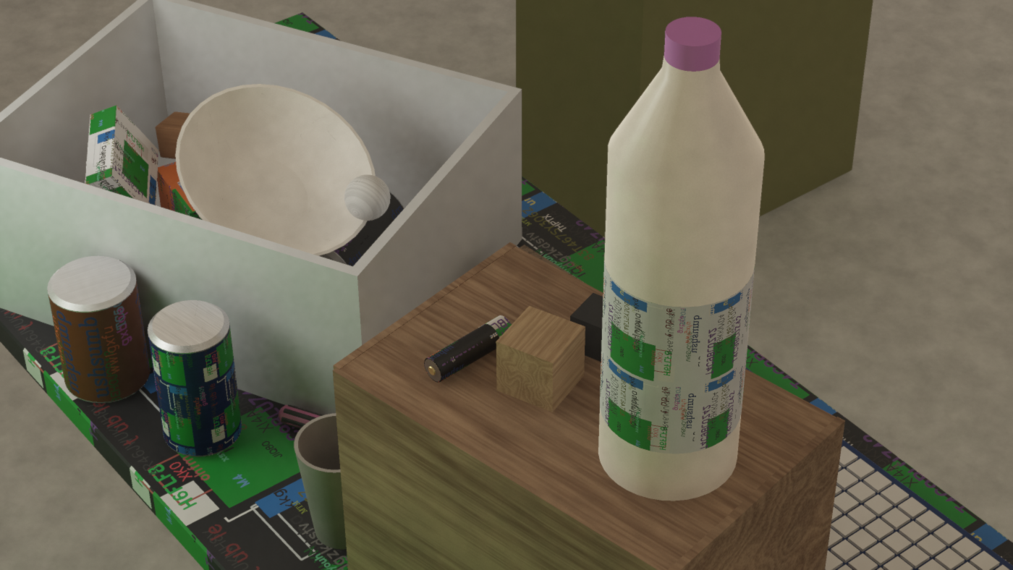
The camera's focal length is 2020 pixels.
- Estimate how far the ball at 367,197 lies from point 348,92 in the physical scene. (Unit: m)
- 0.2 m.
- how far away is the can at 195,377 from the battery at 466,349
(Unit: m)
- 0.4 m.
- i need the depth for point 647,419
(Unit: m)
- 1.2 m.
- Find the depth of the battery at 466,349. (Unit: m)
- 1.3 m.
